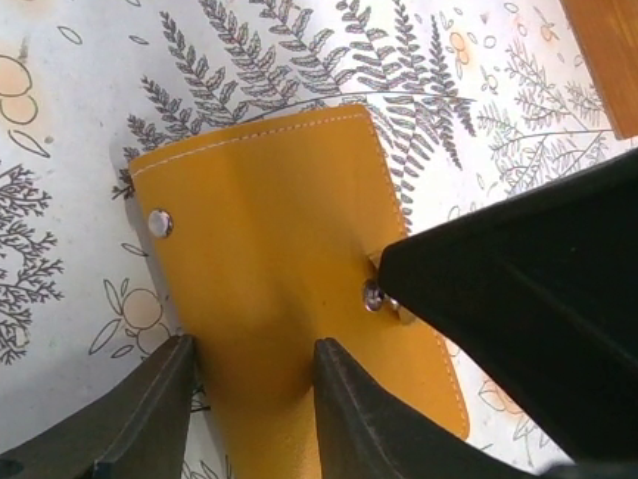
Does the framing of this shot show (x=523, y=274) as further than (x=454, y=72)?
No

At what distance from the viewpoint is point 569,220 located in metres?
0.118

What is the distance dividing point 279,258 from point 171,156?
34 mm

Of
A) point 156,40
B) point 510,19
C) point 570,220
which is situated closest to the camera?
point 570,220

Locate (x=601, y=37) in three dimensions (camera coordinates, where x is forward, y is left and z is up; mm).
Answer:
(329, -138, 99)

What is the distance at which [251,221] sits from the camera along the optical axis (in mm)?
145

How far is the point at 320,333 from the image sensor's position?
0.501 feet

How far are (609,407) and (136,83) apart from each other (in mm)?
127

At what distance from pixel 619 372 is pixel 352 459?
55mm

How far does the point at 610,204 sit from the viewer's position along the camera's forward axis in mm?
112

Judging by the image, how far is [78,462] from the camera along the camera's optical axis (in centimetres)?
7.4

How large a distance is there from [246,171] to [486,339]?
6.5cm

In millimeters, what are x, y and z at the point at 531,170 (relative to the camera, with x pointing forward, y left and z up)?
(279, -89, 29)

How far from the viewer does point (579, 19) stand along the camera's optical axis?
1.087 feet

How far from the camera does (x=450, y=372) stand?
7.12 inches

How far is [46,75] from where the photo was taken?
0.141m

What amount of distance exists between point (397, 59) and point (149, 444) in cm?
17.6

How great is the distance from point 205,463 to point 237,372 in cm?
2.5

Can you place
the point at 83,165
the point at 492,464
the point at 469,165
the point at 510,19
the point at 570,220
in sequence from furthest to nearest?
the point at 510,19
the point at 469,165
the point at 83,165
the point at 570,220
the point at 492,464

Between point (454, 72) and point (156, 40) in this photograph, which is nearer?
point (156, 40)

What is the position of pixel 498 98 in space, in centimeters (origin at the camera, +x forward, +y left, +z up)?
(27.4, -7.4, 5.8)

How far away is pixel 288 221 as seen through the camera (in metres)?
0.151

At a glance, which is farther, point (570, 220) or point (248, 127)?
point (248, 127)
